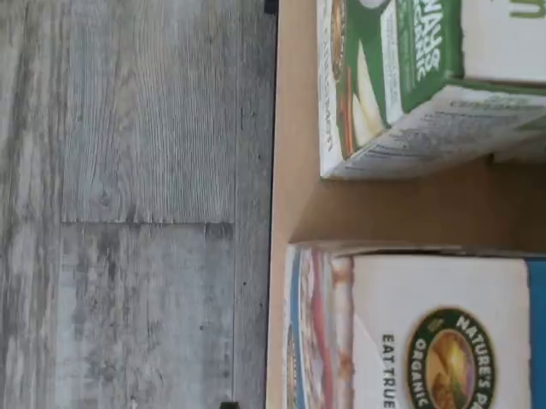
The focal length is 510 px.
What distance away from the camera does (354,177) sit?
0.312 m

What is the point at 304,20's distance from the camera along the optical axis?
0.332 m

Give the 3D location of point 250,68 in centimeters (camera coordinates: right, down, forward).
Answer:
(-2.4, -11.6, 41.2)

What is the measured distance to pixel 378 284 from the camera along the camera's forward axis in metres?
0.124

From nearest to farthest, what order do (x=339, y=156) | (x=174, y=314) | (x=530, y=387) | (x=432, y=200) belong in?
(x=530, y=387) → (x=339, y=156) → (x=432, y=200) → (x=174, y=314)

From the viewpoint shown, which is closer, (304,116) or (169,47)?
(304,116)

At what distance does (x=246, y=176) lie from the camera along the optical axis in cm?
40.5

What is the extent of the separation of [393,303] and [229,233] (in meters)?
0.287

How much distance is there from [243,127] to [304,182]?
10.5cm

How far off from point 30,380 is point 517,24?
39.6 centimetres

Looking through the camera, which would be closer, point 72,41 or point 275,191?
point 275,191

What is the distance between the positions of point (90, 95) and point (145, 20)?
74 mm

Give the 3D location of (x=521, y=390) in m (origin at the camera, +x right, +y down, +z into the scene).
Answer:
(0.057, 0.042, 0.122)

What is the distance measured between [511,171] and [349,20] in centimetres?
17.0

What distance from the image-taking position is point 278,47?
1.094 feet

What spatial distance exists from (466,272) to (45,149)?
36.2 centimetres

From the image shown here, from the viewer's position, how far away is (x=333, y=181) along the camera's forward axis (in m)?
0.326

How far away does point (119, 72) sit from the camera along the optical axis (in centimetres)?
40.7

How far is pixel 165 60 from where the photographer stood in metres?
0.409

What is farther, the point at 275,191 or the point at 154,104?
the point at 154,104

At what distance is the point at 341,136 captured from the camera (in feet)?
0.815

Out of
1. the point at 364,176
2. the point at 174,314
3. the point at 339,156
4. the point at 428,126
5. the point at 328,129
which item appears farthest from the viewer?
the point at 174,314

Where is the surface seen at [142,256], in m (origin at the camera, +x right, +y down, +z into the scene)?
(-0.106, 0.033, 0.397)
